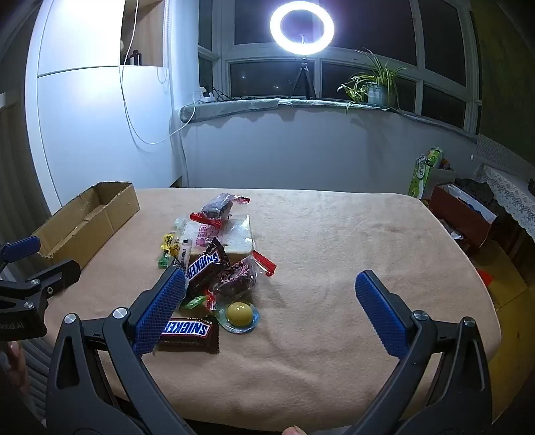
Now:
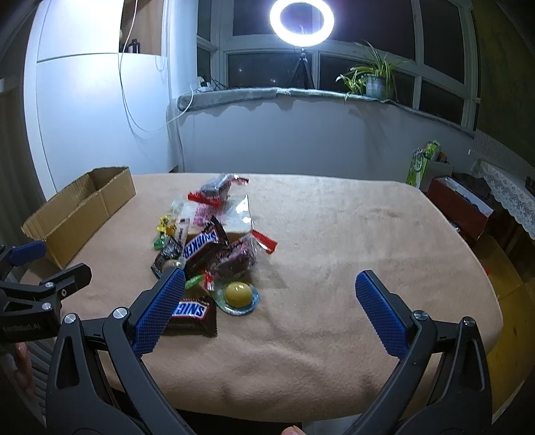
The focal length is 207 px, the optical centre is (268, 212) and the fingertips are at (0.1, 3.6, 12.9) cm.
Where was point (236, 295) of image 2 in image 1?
[238, 314]
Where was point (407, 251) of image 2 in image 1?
[407, 267]
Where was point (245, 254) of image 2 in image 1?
[245, 275]
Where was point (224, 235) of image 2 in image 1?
[225, 257]
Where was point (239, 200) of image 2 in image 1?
[240, 219]
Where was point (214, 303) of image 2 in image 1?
[217, 322]
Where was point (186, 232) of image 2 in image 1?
[189, 252]
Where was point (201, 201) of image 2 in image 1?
[203, 222]
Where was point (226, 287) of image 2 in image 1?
[228, 307]
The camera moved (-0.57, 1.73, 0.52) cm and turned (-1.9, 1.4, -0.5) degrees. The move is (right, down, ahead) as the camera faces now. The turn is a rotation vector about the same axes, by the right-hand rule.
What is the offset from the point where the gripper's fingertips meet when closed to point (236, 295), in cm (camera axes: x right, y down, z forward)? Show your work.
Same point in image 1: (238, 314)
Lens distortion: too large to triangulate
Depth by eye ≈ 18.4 cm
Right of the camera ≈ -3.0 cm
Down from the camera ≈ 7.9 cm
Offset = (right, down, depth) - fingertips = (-3.0, 7.9, 18.4) - (0.1, 3.6, 12.9) = (-3.1, 4.3, 5.5) cm
Would the fingertips close on that exact spot? no
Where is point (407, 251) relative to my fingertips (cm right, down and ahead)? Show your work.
Same point in image 1: (407, 267)
Lens distortion: too large to triangulate
Depth by eye ≈ 24.0 cm
Right of the camera ≈ 19.7 cm
Down from the camera ≈ 5.6 cm
Offset = (right, down, depth) - fingertips = (19.7, 5.6, 24.0) - (0.1, 3.6, 12.9) = (19.6, 2.0, 11.1) cm
Would the fingertips close on that exact spot? no
